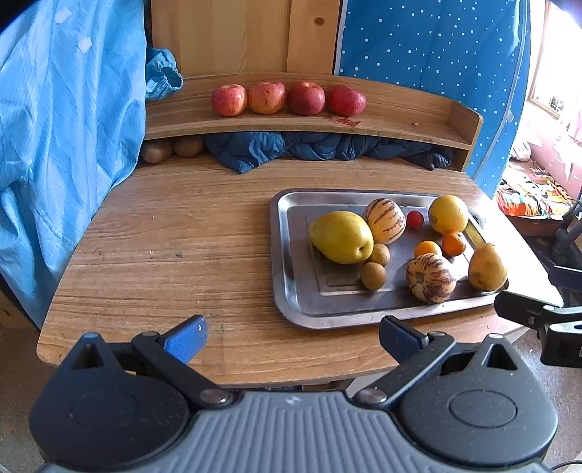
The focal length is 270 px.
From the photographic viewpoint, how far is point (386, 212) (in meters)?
0.282

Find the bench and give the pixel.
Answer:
[164,237]

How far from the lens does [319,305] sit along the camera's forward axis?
9.92 inches

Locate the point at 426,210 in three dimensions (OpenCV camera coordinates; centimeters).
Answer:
(20.3, -6.2, 37.1)

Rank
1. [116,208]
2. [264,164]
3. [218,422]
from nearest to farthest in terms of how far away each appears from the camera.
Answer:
[218,422] → [116,208] → [264,164]

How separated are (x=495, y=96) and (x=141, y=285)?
748 mm

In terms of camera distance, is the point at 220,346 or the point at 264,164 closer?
the point at 220,346

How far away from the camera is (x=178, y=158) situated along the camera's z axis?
0.437m

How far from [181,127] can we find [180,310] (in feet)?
1.025

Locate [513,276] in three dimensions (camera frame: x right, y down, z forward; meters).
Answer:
(0.312, 0.036, 0.287)

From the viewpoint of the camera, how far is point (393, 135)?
427 mm

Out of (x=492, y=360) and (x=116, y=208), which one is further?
(x=116, y=208)

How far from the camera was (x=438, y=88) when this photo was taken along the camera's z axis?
45.8cm

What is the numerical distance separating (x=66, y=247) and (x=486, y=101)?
2.749ft

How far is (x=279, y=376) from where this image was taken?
0.201 meters

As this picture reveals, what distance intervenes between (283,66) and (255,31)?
9.2cm

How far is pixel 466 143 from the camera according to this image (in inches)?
17.38

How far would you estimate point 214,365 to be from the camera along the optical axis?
8.00 inches
